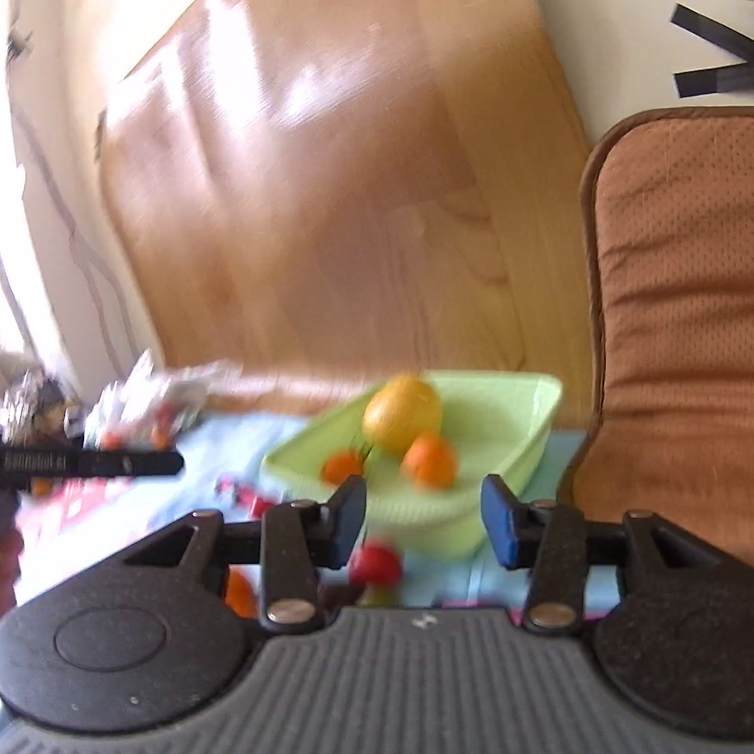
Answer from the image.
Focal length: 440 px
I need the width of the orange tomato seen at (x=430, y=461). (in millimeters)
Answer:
38 mm
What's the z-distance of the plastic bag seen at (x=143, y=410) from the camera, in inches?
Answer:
20.4 in
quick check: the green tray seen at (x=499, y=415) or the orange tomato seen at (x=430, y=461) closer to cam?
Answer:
The orange tomato
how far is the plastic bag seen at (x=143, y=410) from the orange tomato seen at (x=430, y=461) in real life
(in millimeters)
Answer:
447 mm
